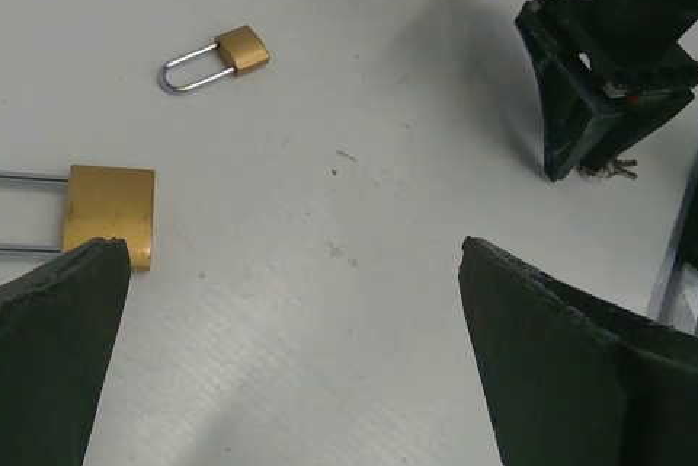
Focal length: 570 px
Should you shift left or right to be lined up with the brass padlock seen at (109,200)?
left
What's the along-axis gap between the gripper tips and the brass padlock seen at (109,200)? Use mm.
102 millimetres
